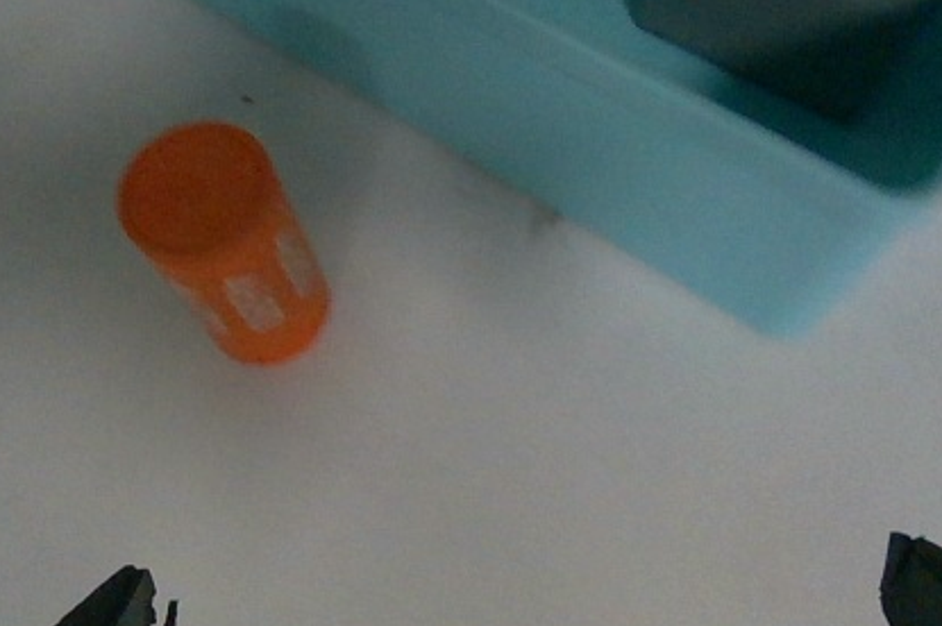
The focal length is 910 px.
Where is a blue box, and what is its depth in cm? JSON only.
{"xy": [486, 26], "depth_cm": 24.3}
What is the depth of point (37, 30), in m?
0.381
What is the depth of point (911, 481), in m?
0.283
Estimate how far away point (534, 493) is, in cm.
29.3
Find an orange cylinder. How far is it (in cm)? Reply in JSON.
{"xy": [205, 207], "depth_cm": 24.5}
